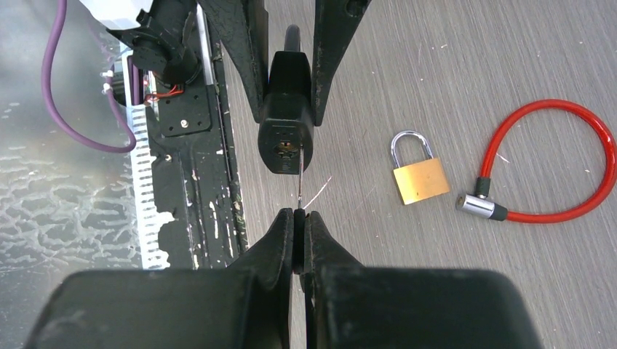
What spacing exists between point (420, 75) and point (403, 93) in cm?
4.0

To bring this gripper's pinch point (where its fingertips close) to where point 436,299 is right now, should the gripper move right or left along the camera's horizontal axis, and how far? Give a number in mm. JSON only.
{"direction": "right", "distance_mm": 16}

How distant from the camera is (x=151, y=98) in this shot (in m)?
0.44

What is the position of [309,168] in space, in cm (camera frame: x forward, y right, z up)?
(43.9, 0.7, 1.4)

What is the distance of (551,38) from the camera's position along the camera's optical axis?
1.576ft

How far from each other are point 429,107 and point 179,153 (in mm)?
363

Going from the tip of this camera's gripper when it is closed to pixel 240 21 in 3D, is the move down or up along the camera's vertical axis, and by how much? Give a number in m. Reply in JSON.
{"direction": "up", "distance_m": 0.078}

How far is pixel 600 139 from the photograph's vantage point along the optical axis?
453mm

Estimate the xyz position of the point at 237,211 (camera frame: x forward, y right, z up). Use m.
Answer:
(0.428, -0.091, -0.046)

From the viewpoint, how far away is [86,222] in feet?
1.36

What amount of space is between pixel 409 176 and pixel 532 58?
0.28 metres

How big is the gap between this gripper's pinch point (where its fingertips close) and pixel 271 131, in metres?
0.04

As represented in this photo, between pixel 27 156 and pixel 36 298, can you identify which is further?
pixel 27 156

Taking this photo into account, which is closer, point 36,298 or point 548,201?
point 36,298

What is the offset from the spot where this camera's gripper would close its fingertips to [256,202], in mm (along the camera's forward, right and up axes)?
(280, -63, -15)

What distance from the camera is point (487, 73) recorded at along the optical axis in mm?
468

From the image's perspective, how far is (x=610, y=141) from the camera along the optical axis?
0.44 metres

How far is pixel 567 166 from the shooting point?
1.463 feet

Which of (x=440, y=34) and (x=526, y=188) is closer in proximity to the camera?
(x=526, y=188)

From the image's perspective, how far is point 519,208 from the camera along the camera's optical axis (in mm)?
435

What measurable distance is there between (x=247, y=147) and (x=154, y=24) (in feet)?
0.60

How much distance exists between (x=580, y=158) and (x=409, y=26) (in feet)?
1.03

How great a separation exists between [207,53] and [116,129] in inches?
6.68

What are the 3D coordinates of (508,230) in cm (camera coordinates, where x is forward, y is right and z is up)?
(42.9, 28.0, -7.2)

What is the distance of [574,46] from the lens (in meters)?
0.48
